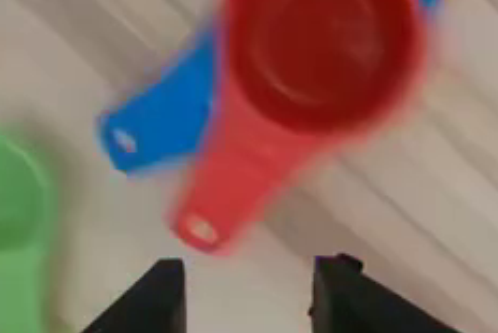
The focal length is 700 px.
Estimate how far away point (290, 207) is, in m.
0.336
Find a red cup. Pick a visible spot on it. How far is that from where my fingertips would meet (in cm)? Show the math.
Where the fingertips would meet: pixel (257, 284), depth ≈ 10.9 cm
Red cup: pixel (320, 24), depth ≈ 27.1 cm
Ahead = object depth − fingertip depth = 27.1 − 10.9 = 16.2 cm
Right of the fingertips ≈ 4.1 cm
Down from the fingertips ≈ -7.4 cm
Straight-line distance = √(ahead² + right² + down²) = √(16.2² + 4.1² + (-7.4)²) = 18.3 cm
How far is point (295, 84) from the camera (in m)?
0.276
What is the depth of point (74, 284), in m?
0.361
